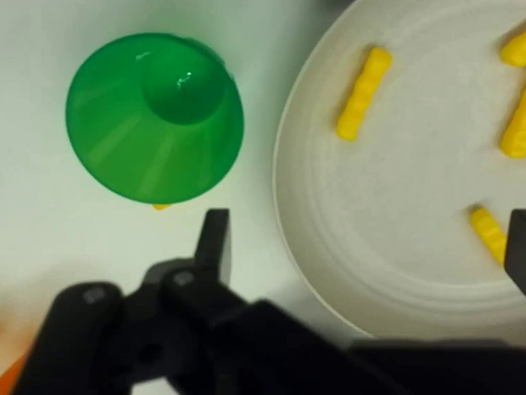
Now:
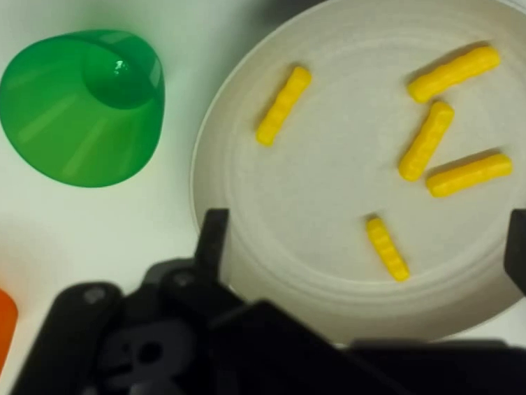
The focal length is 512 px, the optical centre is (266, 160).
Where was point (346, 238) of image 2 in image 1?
[449, 237]
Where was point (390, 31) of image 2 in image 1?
out of view
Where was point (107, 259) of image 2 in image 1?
hidden
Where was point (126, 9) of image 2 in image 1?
[183, 14]
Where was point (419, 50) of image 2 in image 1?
[508, 9]
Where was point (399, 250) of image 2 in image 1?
hidden
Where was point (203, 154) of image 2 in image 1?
[283, 159]
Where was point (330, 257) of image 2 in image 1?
[432, 261]
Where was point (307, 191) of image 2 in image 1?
[398, 189]
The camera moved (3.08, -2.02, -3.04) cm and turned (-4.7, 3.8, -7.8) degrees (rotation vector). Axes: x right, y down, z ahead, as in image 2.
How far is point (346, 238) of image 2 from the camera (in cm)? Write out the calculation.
Match in image 1: (449, 237)
Lens distortion: small
With the camera's turn undone = (449, 237) rotated by (4.7, -3.8, 7.8) degrees = (401, 215)
Shift in x = 401 − 346 = 55 px
Pixels from centre = 401 − 266 = 135 px
Depth = (focal length × move right − pixels from centre × move ahead) / shift = (512 × 3.08 − 135 × (-3.04)) / 55 = (1576.96 − (-410.4)) / 55 = 1987.36 / 55 = 36.1 cm
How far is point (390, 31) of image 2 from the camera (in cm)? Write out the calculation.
Match in image 1: out of view, so can't triangulate
Depth ≈ 29.8 cm
